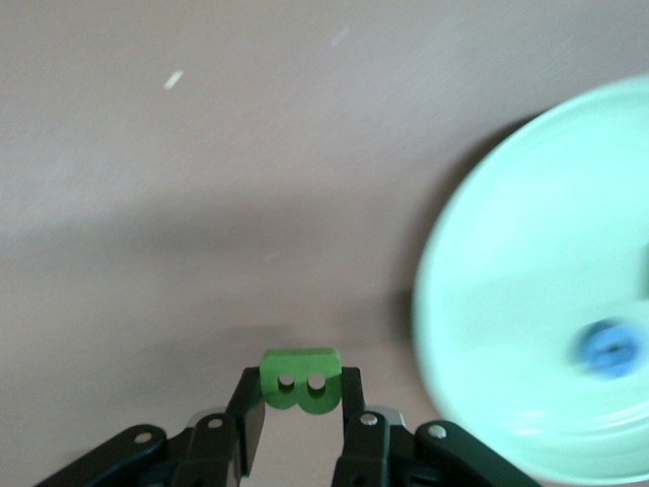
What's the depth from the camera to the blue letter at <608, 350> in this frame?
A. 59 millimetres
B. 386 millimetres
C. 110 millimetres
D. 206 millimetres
D. 206 millimetres
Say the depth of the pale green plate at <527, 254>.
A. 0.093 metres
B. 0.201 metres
B. 0.201 metres
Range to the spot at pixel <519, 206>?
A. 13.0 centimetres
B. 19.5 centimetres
B. 19.5 centimetres
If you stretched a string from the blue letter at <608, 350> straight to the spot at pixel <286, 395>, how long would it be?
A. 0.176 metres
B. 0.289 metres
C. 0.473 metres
A. 0.176 metres
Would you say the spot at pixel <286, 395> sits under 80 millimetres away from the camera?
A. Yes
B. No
B. No
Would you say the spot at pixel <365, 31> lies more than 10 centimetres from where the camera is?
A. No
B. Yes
B. Yes
